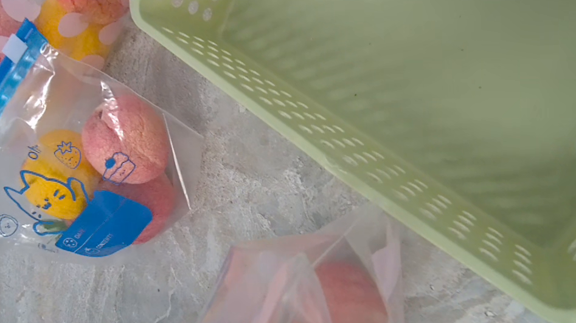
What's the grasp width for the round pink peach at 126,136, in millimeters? 58 mm
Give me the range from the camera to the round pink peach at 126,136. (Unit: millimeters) 288 mm
